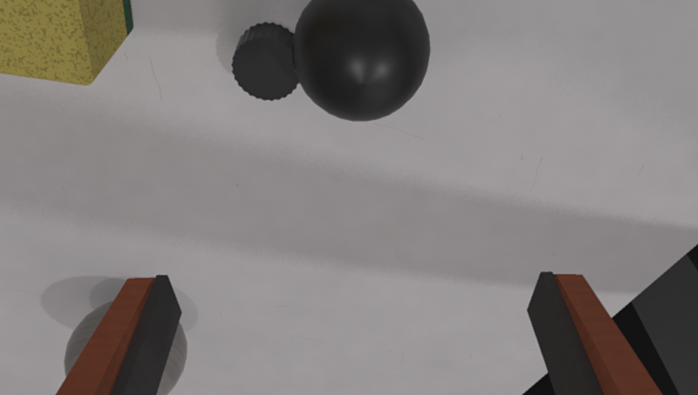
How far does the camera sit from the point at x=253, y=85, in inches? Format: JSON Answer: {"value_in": 6.8}
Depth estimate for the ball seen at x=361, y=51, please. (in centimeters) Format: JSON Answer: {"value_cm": 13.4}
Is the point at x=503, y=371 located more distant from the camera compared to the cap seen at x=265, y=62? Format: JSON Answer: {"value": true}
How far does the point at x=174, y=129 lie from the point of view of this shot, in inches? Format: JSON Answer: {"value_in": 7.8}
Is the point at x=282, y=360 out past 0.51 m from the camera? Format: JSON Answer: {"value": false}
